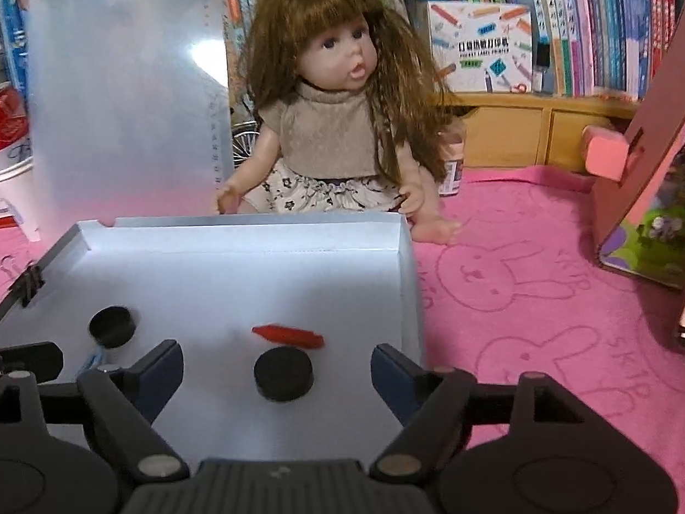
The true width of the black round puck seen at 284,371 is 3.2 centimeters.
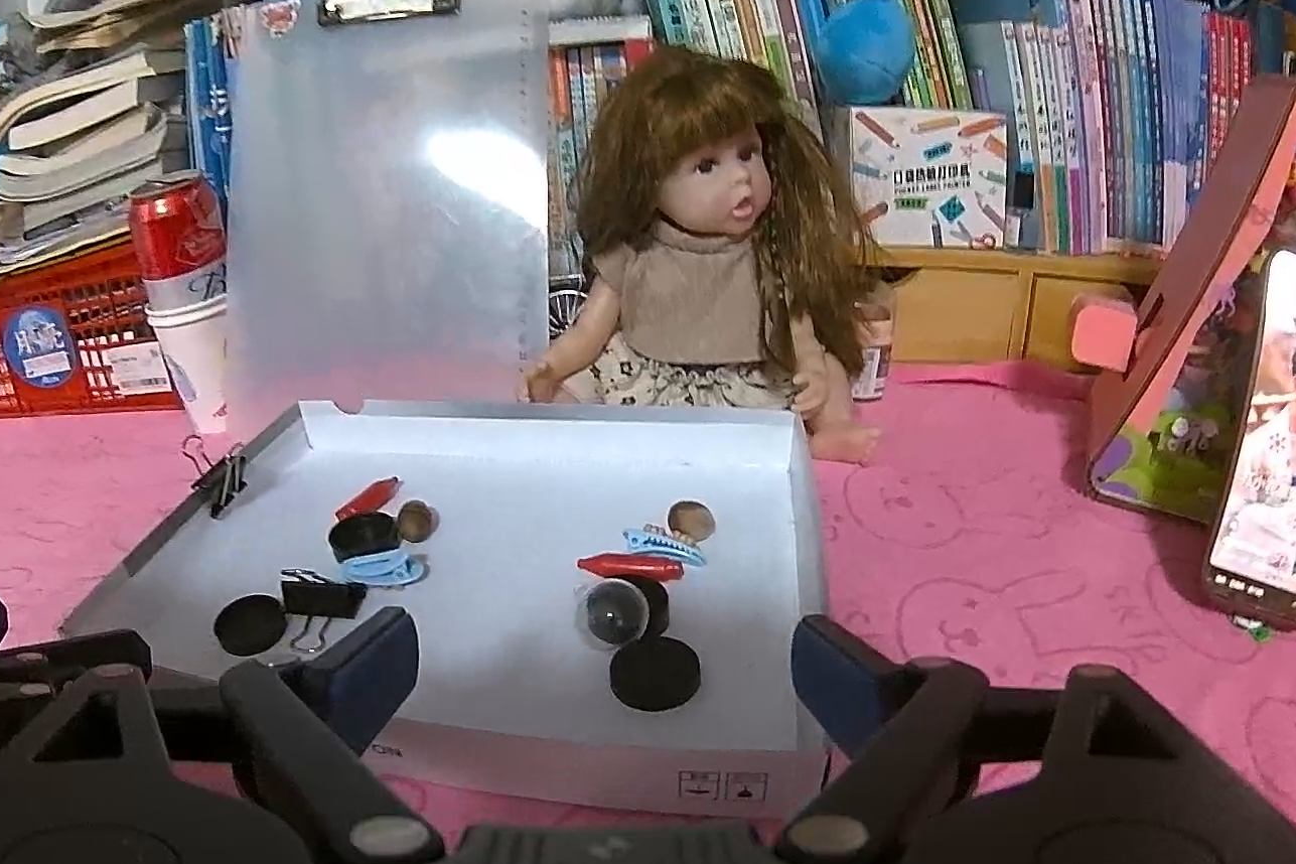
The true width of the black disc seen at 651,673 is 3.3 centimeters.
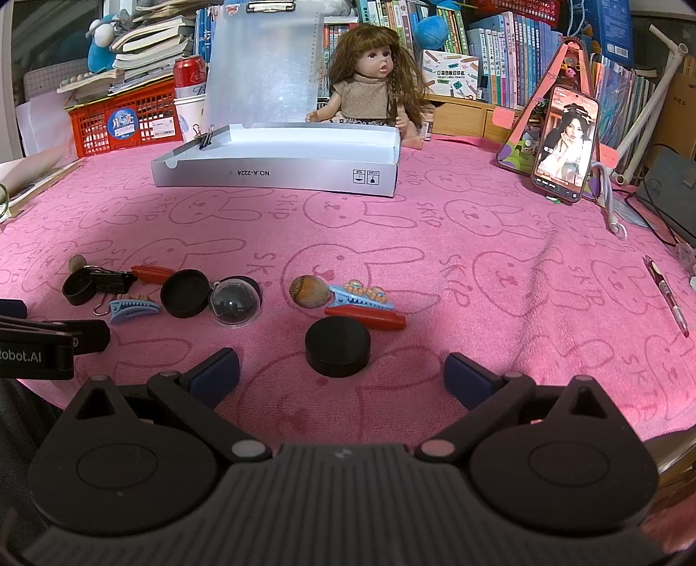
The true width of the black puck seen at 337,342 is 3.2 centimeters.
